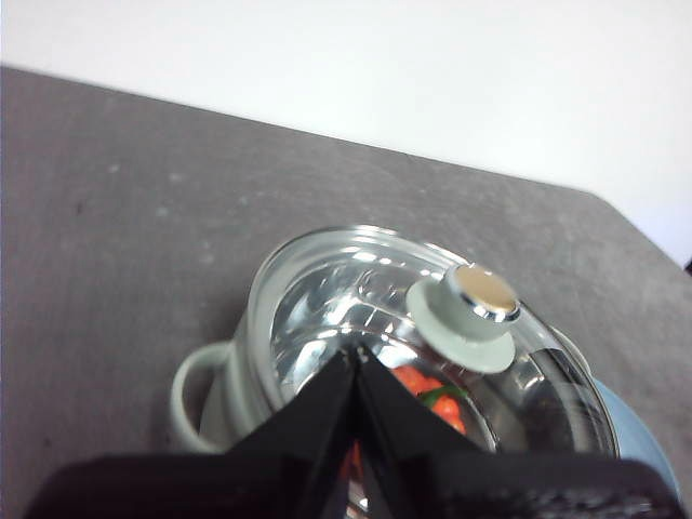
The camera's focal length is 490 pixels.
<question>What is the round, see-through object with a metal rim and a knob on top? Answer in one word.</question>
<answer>Lid</answer>
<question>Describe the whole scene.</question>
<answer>A light-coloured pot with a see-through lid sits on a dark grey surface, with something red-orange and green visible inside. Part of a blue object shows behind the pot on the right, and the background is pale. The dark jaws of a gripper reach in from the bottom of the view.</answer>
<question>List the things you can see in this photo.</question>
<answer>A pot with a glass lid, some red-orange items with a bit of green inside it, part of a blue object, a dark grey surface and the dark gripper.</answer>
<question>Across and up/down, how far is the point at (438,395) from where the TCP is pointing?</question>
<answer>59 mm right and 139 mm down</answer>
